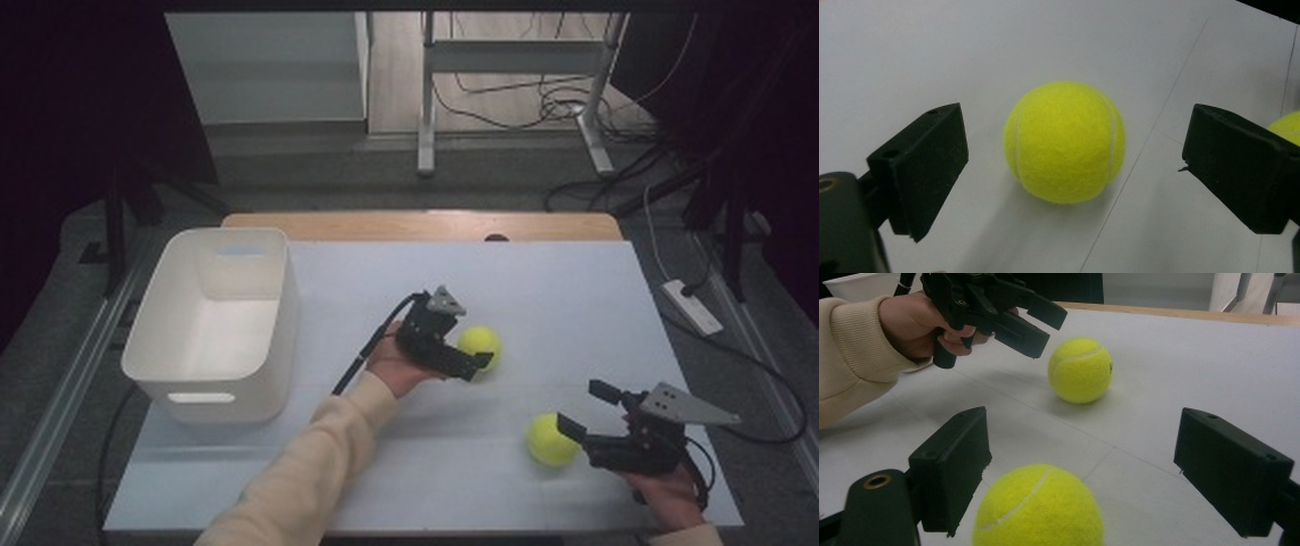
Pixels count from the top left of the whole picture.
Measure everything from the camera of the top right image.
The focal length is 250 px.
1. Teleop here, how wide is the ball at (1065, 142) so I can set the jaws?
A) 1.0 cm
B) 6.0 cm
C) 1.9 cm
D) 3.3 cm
B
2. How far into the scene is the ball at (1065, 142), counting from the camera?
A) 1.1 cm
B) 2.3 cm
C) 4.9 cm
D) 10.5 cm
D
